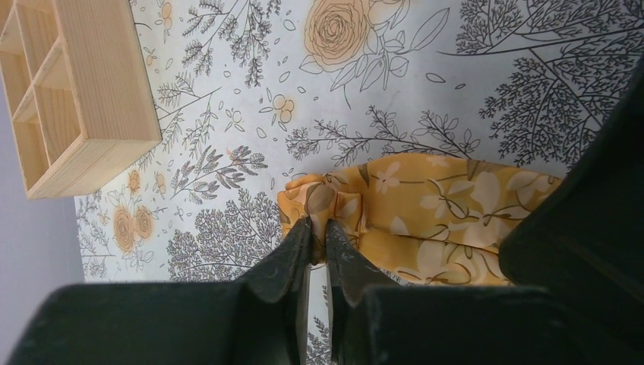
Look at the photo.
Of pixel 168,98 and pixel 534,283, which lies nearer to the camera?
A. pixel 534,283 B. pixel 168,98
A. pixel 534,283

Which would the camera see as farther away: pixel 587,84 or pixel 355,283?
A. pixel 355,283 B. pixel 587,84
B. pixel 587,84

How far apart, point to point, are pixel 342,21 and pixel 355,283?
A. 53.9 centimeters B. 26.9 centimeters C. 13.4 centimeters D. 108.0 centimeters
C. 13.4 centimeters

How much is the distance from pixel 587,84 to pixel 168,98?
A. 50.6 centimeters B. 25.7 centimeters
B. 25.7 centimeters

